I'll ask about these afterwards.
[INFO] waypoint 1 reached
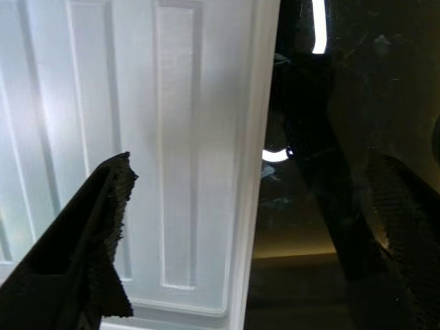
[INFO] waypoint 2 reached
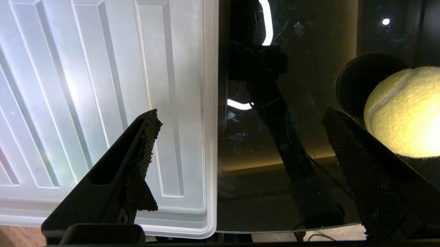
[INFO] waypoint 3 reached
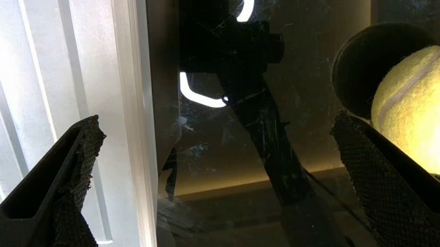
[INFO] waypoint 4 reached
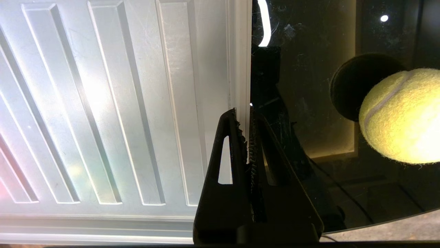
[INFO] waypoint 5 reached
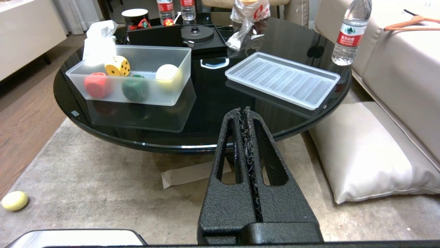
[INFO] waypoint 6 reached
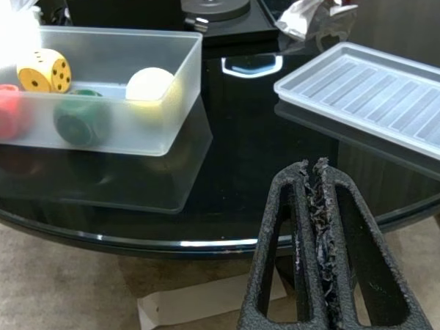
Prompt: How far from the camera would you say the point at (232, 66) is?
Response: about 708 mm

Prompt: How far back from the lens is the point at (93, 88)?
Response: about 676 mm

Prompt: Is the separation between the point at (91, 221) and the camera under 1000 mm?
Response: yes

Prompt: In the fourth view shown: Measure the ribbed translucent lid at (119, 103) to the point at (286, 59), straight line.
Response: about 133 mm

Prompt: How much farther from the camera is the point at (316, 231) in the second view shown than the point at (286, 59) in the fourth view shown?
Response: 99 mm

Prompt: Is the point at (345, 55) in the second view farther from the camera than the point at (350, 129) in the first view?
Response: no

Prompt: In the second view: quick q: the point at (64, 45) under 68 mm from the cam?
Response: no

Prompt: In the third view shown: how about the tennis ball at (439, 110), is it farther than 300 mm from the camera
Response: no

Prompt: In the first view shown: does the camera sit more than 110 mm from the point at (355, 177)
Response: yes

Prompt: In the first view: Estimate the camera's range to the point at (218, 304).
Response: about 181 mm

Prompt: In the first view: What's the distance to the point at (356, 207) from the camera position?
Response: about 224 mm

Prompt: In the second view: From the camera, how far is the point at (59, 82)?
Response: about 161 mm

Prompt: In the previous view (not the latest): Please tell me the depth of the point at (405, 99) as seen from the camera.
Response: about 830 mm

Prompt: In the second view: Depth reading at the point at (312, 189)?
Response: about 244 mm

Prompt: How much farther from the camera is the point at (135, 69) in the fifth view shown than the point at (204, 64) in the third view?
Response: 472 mm

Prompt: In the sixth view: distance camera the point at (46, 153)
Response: about 563 mm

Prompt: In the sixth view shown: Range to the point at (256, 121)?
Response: about 587 mm

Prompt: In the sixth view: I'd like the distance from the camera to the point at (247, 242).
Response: about 429 mm

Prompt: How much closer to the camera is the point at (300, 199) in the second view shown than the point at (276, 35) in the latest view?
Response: 517 mm

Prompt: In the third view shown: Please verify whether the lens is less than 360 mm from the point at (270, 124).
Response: yes

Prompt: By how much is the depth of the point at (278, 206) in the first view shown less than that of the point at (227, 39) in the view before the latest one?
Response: 605 mm

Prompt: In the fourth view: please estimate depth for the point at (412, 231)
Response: about 258 mm

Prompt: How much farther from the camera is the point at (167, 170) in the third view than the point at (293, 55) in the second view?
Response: 34 mm

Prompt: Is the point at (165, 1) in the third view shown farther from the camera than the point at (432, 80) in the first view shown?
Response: no

